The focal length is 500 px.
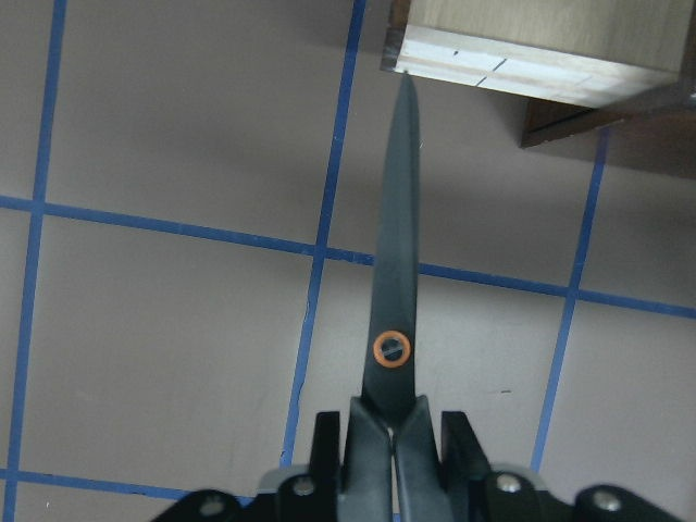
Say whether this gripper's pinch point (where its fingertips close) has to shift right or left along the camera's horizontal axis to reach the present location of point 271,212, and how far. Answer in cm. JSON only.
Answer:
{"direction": "left", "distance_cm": 8.3}

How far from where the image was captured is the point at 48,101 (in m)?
0.415

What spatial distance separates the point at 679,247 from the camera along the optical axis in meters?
0.474

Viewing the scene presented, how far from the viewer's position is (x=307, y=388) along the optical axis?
463 mm

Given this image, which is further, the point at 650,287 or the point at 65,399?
the point at 650,287

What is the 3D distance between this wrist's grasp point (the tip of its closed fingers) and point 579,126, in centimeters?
28.0

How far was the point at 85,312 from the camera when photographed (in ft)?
1.438

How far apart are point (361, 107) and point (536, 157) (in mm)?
164

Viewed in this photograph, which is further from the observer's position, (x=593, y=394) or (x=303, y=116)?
(x=593, y=394)

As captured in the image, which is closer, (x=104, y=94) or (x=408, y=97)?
(x=408, y=97)

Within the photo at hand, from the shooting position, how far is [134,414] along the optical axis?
45.2 cm

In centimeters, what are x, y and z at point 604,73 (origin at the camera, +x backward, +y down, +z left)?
(-27.4, -10.2, -13.7)

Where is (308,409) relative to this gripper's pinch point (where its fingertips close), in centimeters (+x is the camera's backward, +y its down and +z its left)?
(-30.5, 7.9, 5.3)

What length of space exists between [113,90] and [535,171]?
0.371m

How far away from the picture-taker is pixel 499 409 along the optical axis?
48.0 centimetres

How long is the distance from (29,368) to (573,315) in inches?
19.49

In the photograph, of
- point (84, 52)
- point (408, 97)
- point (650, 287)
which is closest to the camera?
point (408, 97)

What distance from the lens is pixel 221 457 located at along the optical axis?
46.4 cm

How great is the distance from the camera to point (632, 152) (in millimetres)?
456

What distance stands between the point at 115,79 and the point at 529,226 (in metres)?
0.380

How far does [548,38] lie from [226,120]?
0.843 feet

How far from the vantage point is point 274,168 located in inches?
17.18

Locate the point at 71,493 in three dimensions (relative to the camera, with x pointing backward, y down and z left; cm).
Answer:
(-45.6, 21.2, 25.6)

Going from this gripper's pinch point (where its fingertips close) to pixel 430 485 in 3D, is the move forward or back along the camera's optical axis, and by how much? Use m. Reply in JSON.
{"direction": "back", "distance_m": 0.022}

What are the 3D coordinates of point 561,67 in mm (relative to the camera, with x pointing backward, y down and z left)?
(-272, -104, -113)

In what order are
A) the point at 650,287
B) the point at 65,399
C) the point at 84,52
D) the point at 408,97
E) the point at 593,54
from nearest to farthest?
the point at 408,97
the point at 593,54
the point at 84,52
the point at 65,399
the point at 650,287

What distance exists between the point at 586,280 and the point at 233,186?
33.5cm
